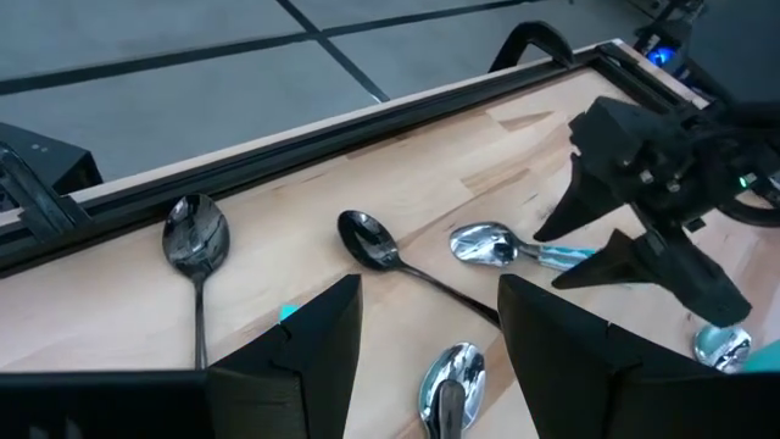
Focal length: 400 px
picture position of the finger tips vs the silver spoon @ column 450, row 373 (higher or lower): higher
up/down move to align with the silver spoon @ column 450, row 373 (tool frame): down 4.5 inches
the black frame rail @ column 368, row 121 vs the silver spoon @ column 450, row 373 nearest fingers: silver spoon
